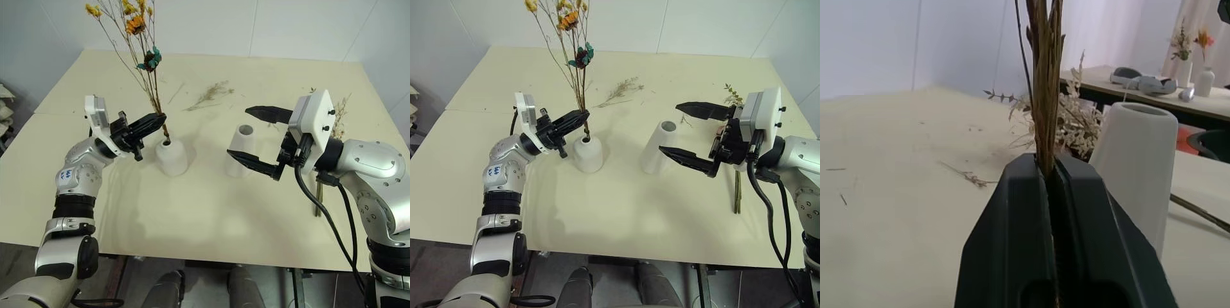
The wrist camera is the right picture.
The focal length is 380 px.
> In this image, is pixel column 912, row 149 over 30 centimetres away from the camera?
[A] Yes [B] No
[A]
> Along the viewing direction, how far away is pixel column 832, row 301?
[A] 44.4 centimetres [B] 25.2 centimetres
[B]
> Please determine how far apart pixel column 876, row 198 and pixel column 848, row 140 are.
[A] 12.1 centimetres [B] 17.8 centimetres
[B]
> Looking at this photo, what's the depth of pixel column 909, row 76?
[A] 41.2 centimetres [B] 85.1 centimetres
[B]
